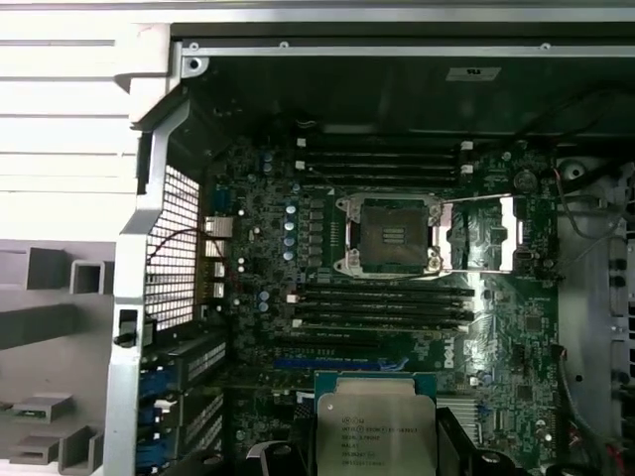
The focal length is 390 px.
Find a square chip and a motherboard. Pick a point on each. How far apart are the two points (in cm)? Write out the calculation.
Square chip: pixel (393, 232), depth ≈ 34.5 cm
Motherboard: pixel (384, 255), depth ≈ 34.4 cm
Difference in the image plane ≈ 2.2 cm
Depth difference = 34.5 - 34.4 = 0.1 cm
Straight-line distance = sqrt(difference in the image plane^2 + depth difference^2) = sqrt(2.2^2 + 0.1^2) = 2.2 cm
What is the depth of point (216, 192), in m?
0.35
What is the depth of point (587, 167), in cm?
36.0
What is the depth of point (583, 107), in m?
0.28
